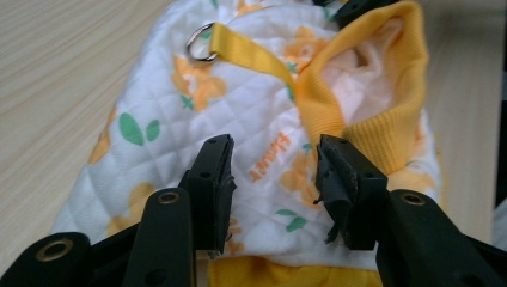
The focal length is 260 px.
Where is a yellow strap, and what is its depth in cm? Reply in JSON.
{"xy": [238, 50], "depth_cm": 11.1}
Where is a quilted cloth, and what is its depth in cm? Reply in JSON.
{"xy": [185, 103], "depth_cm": 10.2}
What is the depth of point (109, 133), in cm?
9.2
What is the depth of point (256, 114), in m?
0.121
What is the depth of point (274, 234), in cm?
9.1
